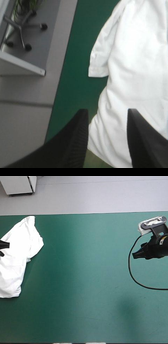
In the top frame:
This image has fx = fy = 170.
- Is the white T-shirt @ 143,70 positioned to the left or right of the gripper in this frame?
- My answer: right.
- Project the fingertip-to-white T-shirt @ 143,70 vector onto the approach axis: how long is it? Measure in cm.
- Roughly 25.5 cm.
